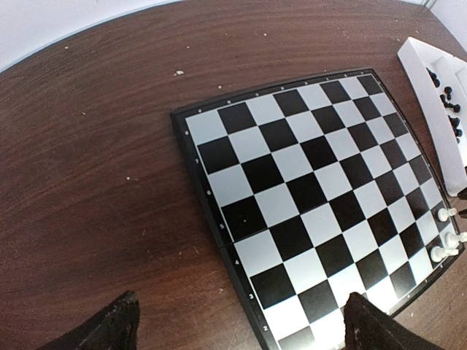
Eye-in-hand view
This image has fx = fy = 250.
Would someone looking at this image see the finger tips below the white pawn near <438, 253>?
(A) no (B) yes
(B)

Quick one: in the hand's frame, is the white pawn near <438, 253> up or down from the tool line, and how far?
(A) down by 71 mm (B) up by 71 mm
(A)

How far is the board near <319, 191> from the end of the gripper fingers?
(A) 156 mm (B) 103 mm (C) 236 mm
(A)

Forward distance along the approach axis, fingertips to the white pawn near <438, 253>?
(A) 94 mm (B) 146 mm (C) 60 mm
(A)

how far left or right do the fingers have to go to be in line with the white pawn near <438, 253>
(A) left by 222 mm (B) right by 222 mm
(B)

